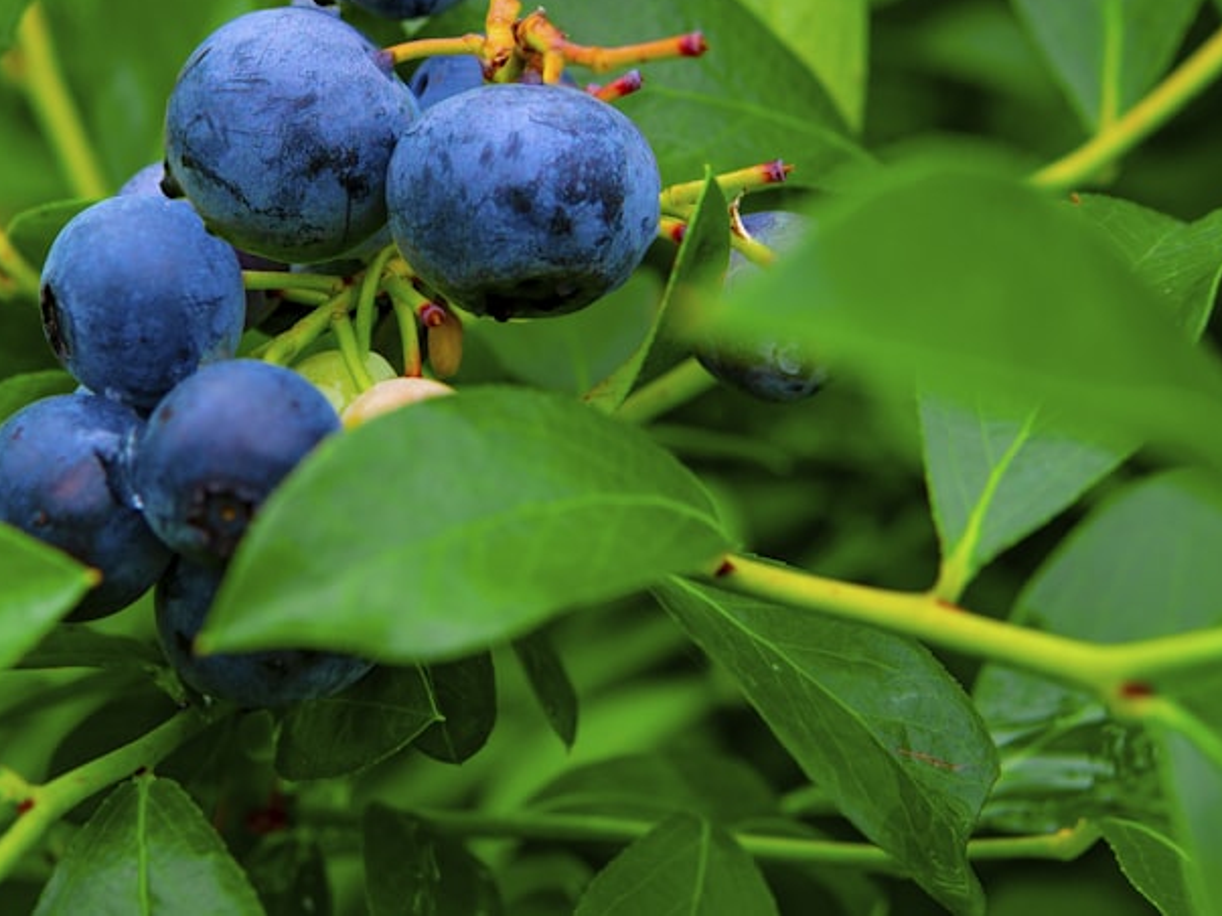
**Question:** How broad is the blueberry @ (523,199)?
**Answer:** Approx. 1.7cm

